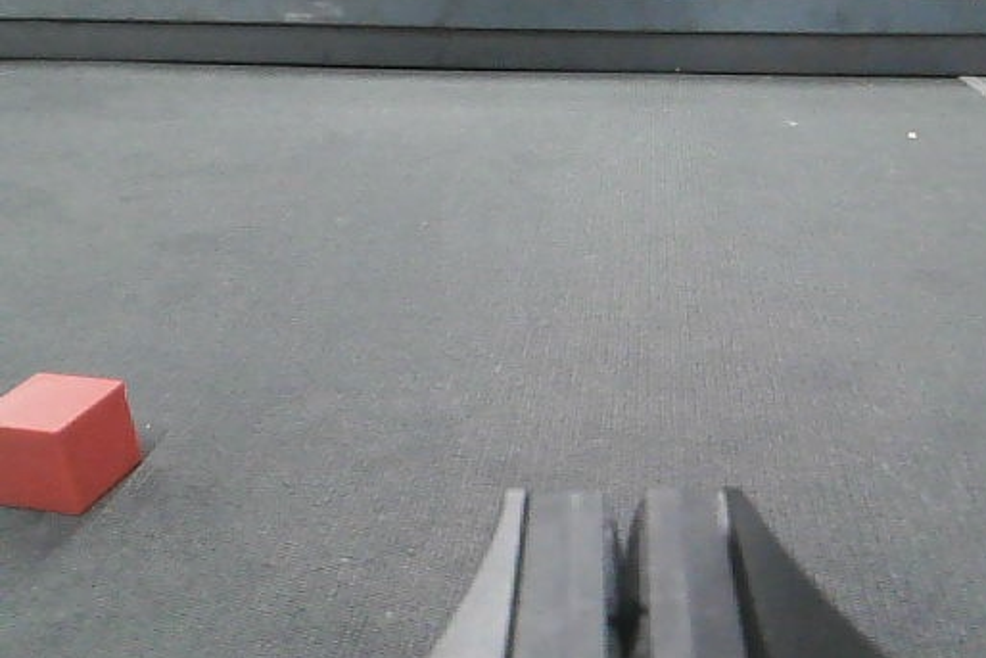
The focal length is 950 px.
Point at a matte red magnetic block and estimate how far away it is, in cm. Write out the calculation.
Position in the image: (70, 444)
Edges: (70, 376), (70, 513)
Apparent span = 513 - 376 = 137 px
Real span ≈ 5.0 cm
Distance = focal length * real span / apparent span = 950 * 5.0 / 137 = 34.7 cm
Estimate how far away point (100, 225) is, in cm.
58.0
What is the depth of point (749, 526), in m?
0.10
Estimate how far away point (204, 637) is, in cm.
28.2
